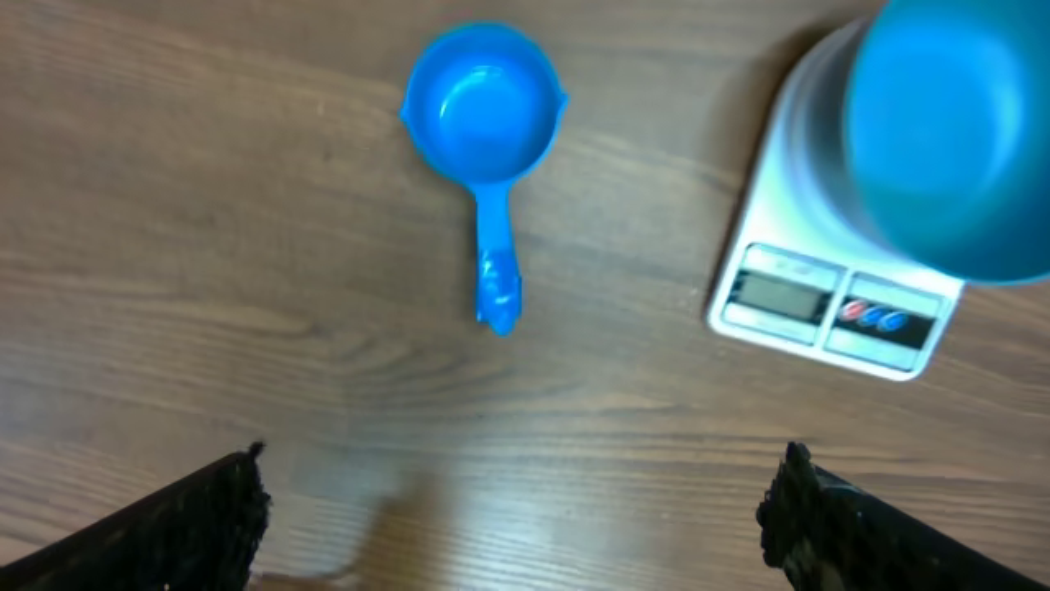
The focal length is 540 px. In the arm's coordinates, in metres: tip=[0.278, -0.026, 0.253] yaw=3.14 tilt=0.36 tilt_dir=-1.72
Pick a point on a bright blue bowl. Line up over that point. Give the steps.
Bright blue bowl: at (945, 122)
Going straight down, the gripper lands at: (504, 317)
Error right in the image ≈ 0.268 m
Error up in the image ≈ 0.120 m
Image right, in the arm's axes = (cos(yaw), sin(yaw)) = (cos(3.14), sin(3.14)) = (-1.000, 0.002)
Image up, in the arm's axes = (-sin(yaw), cos(yaw)) = (-0.002, -1.000)
Move = error right · image right + error up · image up = 0.268 · (-1.000, 0.002) + 0.120 · (-0.002, -1.000) = (-0.268, -0.119) m
Target = tip + move = (0.278, -0.026) + (-0.268, -0.119) = (0.010, -0.145) m
Length of the move = √((-0.268)² + (-0.119)²) = 0.293 m
Lined up already (within 0.02 m)? 0.293 ≥ 0.02, so no
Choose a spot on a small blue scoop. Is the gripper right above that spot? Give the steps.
Small blue scoop: at (486, 99)
Going straight down, the gripper lands at: (504, 317)
Error right in the image ≈ -0.012 m
Error up in the image ≈ 0.135 m
Image right, in the arm's axes = (cos(yaw), sin(yaw)) = (cos(3.14), sin(3.14)) = (-1.000, 0.002)
Image up, in the arm's axes = (-sin(yaw), cos(yaw)) = (-0.002, -1.000)
Move = error right · image right + error up · image up = -0.012 · (-1.000, 0.002) + 0.135 · (-0.002, -1.000) = (0.012, -0.135) m
Target = tip + move = (0.278, -0.026) + (0.012, -0.135) = (0.290, -0.161) m
Length of the move = √(0.012² + (-0.135)²) = 0.136 m
Lined up (within 0.02 m)? 0.136 ≥ 0.02, so no
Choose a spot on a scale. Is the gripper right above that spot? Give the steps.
Scale: at (826, 297)
Going straight down, the gripper lands at: (504, 317)
Error right in the image ≈ 0.211 m
Error up in the image ≈ 0.010 m
Image right, in the arm's axes = (cos(yaw), sin(yaw)) = (cos(3.14), sin(3.14)) = (-1.000, 0.002)
Image up, in the arm's axes = (-sin(yaw), cos(yaw)) = (-0.002, -1.000)
Move = error right · image right + error up · image up = 0.211 · (-1.000, 0.002) + 0.010 · (-0.002, -1.000) = (-0.211, -0.010) m
Target = tip + move = (0.278, -0.026) + (-0.211, -0.010) = (0.067, -0.036) m
Length of the move = √((-0.211)² + (-0.010)²) = 0.211 m
Lined up (within 0.02 m)? 0.211 ≥ 0.02, so no
